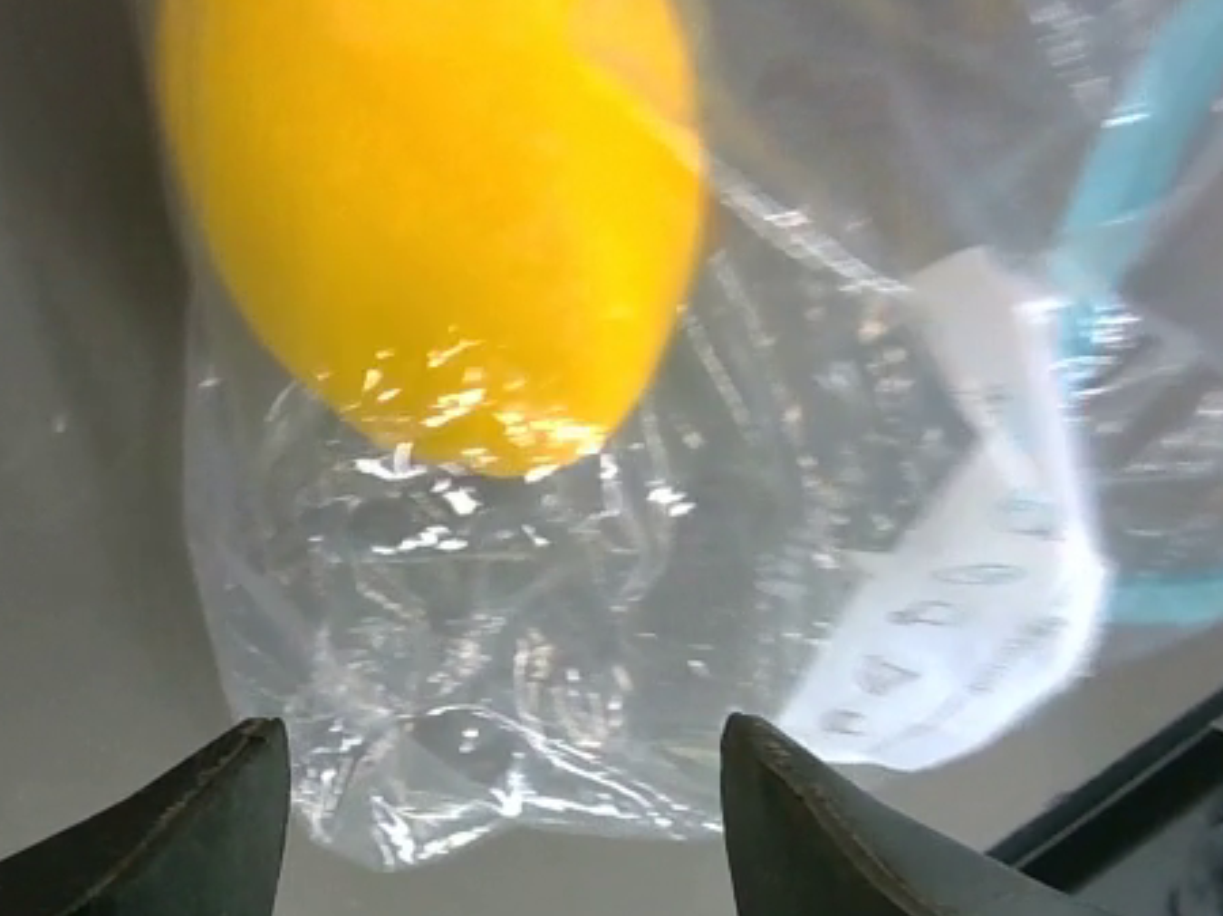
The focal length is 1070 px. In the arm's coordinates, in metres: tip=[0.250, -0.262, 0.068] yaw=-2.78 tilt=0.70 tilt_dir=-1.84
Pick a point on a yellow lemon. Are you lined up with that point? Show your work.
Yellow lemon: pixel (441, 159)
Going straight down, the gripper lands at: (371, 628)
Error right in the image ≈ -0.009 m (as if seen from straight overhead; perspective puts the point's pixel right of the landing spot)
Error up in the image ≈ 0.076 m
Image right, in the arm's axes = (cos(yaw), sin(yaw)) = (cos(-2.78), sin(-2.78)) = (-0.935, -0.354)
Image up, in the arm's axes = (-sin(yaw), cos(yaw)) = (0.354, -0.935)
Move = error right · image right + error up · image up = -0.009 · (-0.935, -0.354) + 0.076 · (0.354, -0.935) = (0.035, -0.068) m
Goal = tip + move = (0.250, -0.262) + (0.035, -0.068) = (0.285, -0.330) m
Distance to move = √(0.035² + (-0.068)²) = 0.076 m
Lined up (within 0.02 m)? 0.076 ≥ 0.02, so no
